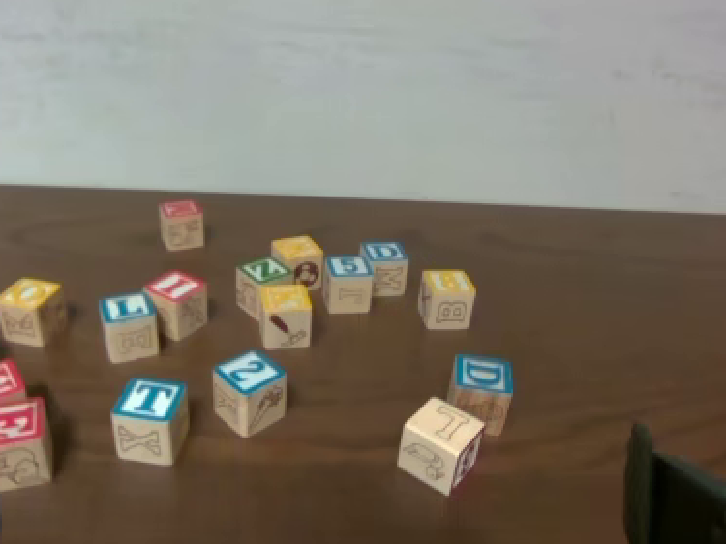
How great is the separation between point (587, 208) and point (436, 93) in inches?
7.95

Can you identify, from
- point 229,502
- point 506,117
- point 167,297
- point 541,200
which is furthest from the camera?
point 541,200

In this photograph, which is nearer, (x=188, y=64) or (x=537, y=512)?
(x=537, y=512)

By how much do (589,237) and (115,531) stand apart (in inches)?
19.00

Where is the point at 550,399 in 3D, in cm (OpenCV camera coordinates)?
(11.2, 7.7, 38.8)

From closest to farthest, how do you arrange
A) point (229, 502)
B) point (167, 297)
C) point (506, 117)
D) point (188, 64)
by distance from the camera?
point (229, 502)
point (167, 297)
point (188, 64)
point (506, 117)

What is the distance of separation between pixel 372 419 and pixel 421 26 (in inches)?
14.36

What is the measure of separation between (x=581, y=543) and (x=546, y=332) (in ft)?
0.589

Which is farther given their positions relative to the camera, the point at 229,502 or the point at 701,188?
the point at 701,188

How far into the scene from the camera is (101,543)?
0.266 m

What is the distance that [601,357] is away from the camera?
1.420 ft

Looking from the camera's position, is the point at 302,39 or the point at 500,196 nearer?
the point at 302,39

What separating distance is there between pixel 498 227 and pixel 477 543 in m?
0.359

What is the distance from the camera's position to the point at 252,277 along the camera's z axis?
0.418 metres

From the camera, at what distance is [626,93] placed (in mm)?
611

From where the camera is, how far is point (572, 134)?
62.3cm

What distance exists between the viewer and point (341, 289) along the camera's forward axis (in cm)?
43.7

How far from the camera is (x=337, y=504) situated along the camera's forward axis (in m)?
0.301

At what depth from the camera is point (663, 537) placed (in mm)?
91

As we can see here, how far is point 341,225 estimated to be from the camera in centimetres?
57.4

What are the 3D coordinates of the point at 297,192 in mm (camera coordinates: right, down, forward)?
(-66, -78, 622)

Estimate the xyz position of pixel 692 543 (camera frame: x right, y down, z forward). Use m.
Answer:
(0.043, 0.036, 0.085)

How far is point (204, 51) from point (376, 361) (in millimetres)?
328
